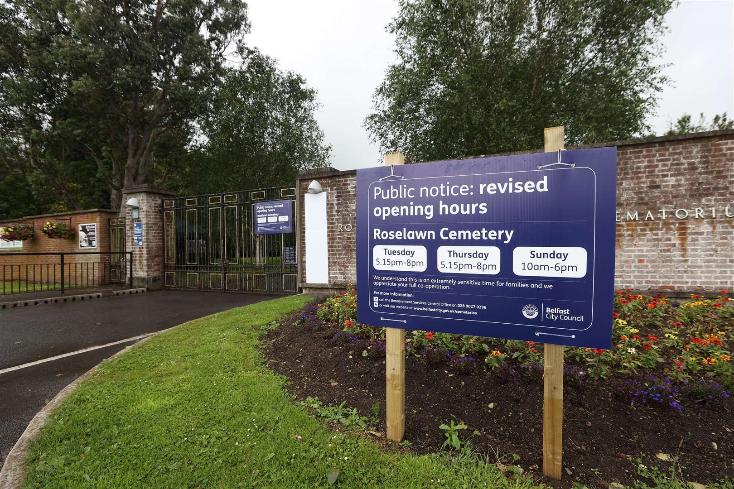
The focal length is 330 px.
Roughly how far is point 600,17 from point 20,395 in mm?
17738

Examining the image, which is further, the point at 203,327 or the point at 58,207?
the point at 58,207

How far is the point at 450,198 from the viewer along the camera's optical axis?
2.21m

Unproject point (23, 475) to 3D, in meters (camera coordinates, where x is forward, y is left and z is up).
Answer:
(2.03, 2.10, -1.41)

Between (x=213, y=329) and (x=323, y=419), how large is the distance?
3158 millimetres

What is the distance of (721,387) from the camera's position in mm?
2477

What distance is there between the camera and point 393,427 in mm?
2320

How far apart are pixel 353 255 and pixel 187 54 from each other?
14.1 metres

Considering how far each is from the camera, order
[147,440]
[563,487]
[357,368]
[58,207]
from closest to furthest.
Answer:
[563,487] < [147,440] < [357,368] < [58,207]

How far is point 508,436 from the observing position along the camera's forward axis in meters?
2.30

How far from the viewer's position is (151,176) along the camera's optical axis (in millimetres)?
20531

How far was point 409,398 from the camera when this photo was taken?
2.82 metres

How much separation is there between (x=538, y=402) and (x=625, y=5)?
1524 centimetres

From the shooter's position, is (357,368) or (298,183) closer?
(357,368)

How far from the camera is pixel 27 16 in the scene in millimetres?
13828

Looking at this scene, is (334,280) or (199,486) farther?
(334,280)

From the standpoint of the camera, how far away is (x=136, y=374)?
11.5ft

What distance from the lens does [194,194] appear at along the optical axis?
2027 cm

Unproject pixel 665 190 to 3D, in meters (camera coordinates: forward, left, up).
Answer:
(5.44, -4.90, 0.88)

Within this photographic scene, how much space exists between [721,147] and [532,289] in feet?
19.2

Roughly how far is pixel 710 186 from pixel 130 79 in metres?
18.2

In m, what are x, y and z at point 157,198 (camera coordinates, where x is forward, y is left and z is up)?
(11.15, 7.04, 1.54)

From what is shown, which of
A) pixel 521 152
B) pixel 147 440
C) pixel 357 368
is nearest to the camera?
pixel 147 440
